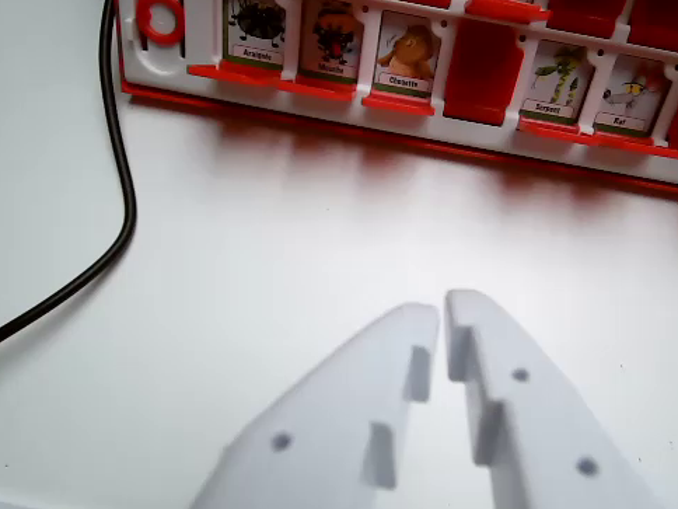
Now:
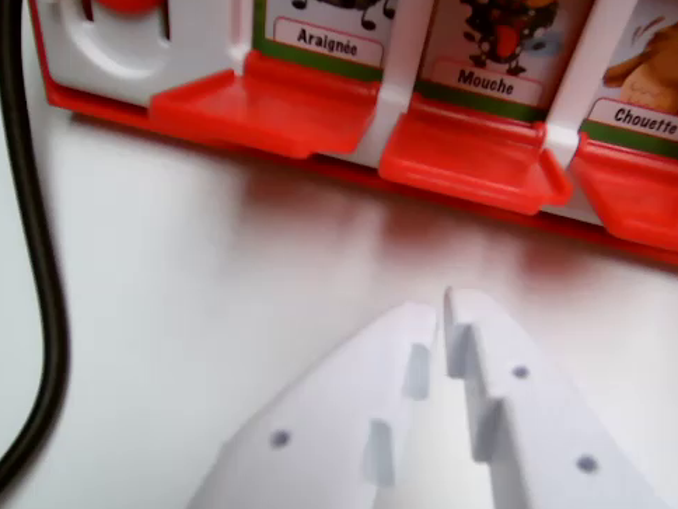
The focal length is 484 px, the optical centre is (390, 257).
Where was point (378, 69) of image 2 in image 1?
[280, 65]
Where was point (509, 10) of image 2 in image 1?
[333, 35]
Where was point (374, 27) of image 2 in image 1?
[277, 46]
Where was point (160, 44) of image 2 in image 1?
[180, 58]
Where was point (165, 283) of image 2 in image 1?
[182, 175]
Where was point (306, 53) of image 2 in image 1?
[247, 60]
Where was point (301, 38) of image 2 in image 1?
[245, 53]
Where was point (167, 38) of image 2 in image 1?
[183, 56]
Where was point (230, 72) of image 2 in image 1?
[214, 66]
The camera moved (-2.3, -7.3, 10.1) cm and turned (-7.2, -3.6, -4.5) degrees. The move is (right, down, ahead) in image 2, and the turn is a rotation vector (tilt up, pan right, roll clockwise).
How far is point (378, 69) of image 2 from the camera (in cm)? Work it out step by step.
Same point in image 1: (280, 65)
Lens distortion: small
Corrected for the turn = (280, 65) rotated by (7.2, 3.6, 4.5) degrees = (324, -14)
Parallax in y = -14 - 69 = -83 px
Pixels from centre = -14 - 257 = -271 px
Depth = (focal length * move down - pixels from centre * move ahead) / parallax = (484 * (-7.3) - (-271) * 10.1) / (-83) = (-3533.2 - (-2737.1)) / (-83) = -796.1 / (-83) = 9.6 cm
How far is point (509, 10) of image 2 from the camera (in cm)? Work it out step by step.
Same point in image 1: (333, 35)
Lens distortion: small
Corrected for the turn = (333, 35) rotated by (7.2, 3.6, 4.5) degrees = (382, -45)
Parallax in x = 382 - 509 = -127 px
Pixels from centre = 382 - 390 = -8 px
Depth = (focal length * move right - pixels from centre * move ahead) / parallax = (484 * (-2.3) - (-8) * 10.1) / (-127) = (-1113.2 - (-80.8)) / (-127) = -1032.4 / (-127) = 8.1 cm
